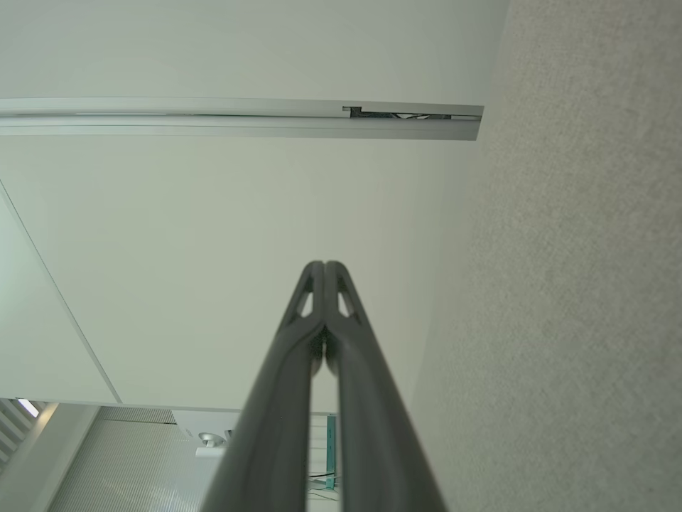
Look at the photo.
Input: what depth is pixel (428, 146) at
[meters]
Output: 0.668 m
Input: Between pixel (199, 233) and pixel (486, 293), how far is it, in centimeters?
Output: 67.1 cm
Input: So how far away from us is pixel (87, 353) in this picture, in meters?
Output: 1.074 m
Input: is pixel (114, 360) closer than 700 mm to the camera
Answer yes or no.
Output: No
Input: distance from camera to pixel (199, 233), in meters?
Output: 0.799 m
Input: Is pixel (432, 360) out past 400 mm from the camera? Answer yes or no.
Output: Yes
